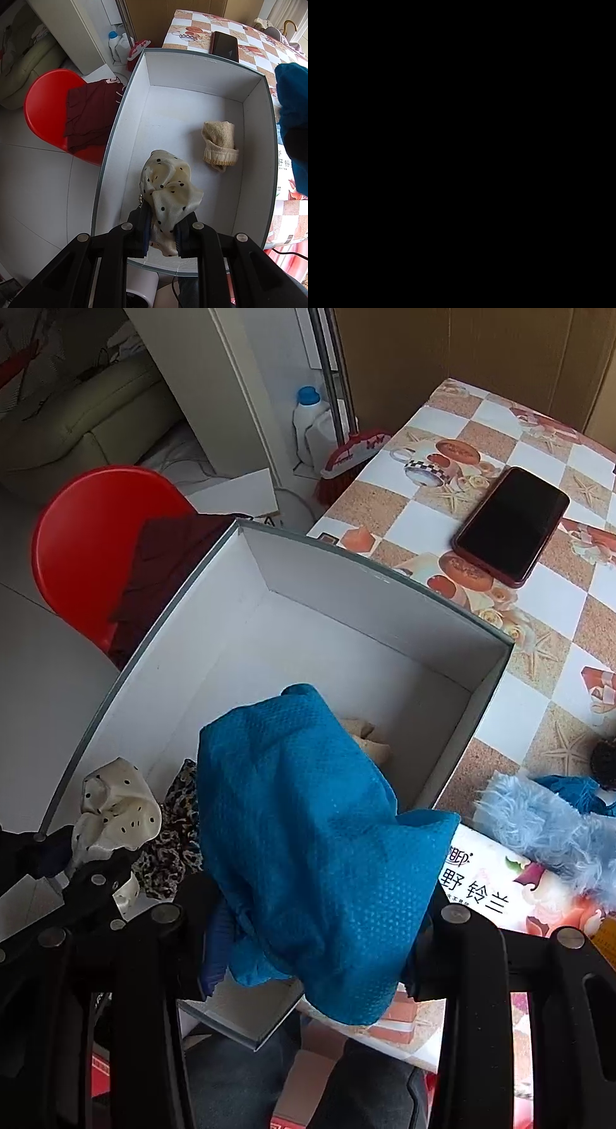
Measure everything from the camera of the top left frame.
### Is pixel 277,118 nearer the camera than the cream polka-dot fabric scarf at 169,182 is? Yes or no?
no

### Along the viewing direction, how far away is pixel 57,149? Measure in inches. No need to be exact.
36 in

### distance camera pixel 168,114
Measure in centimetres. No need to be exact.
26 cm

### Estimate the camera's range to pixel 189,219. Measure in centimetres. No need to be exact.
8 cm

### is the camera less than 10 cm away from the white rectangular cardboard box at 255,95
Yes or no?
no

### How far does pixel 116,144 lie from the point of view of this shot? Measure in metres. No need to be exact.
0.17 m

